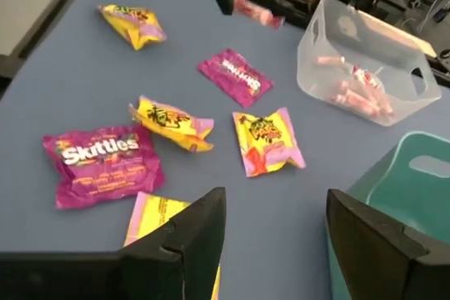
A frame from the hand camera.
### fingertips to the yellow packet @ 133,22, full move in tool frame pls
Left 14.7 cm; up 8.6 cm; forward 23.9 cm.

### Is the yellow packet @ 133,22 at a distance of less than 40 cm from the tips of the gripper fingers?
Yep.

